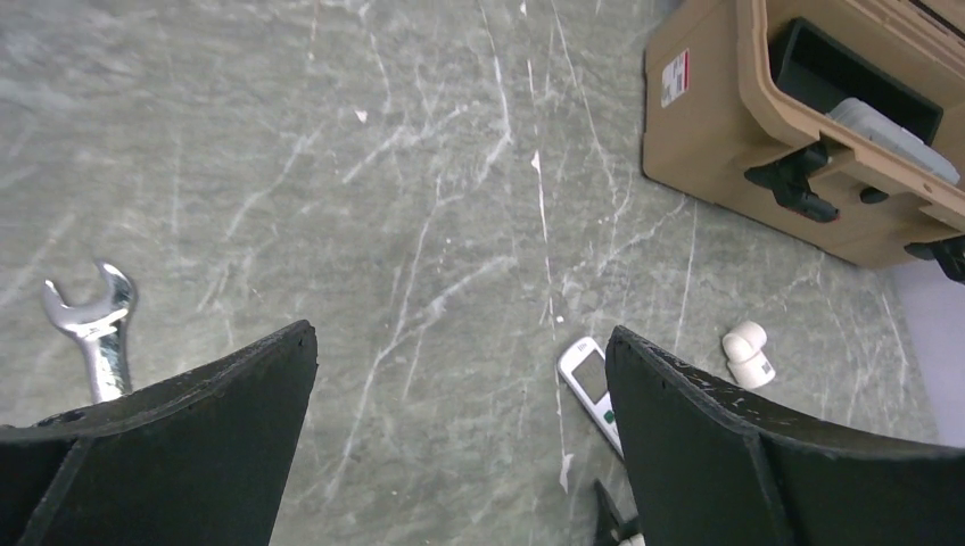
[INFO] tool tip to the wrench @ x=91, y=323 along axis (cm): 9.0
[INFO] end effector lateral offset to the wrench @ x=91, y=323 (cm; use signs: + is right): -24.5
